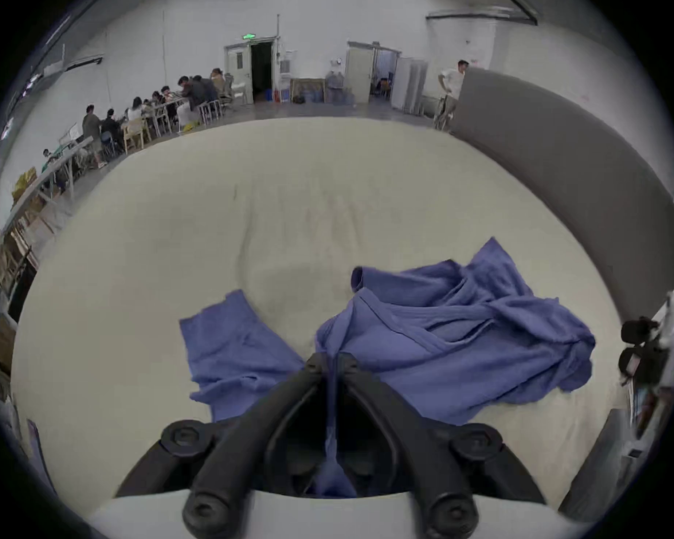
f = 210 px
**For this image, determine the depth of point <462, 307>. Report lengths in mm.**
192mm.

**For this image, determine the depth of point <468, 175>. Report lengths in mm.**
533mm.

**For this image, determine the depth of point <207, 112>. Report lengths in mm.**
3030mm.

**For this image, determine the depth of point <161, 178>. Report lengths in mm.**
411mm.

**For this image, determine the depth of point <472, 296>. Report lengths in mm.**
222mm.

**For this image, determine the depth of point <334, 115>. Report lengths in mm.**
3634mm.

